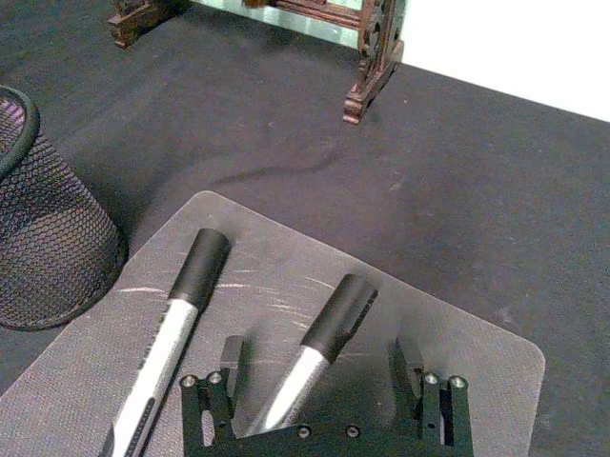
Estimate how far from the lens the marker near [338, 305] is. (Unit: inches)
7.3 inches
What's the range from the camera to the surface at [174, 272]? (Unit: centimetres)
21.9 centimetres
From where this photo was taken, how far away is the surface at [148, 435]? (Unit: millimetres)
171 millimetres
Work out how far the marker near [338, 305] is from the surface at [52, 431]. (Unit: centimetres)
14.7 centimetres
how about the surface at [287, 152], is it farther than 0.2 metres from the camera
yes
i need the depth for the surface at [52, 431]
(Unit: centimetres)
17.4 centimetres
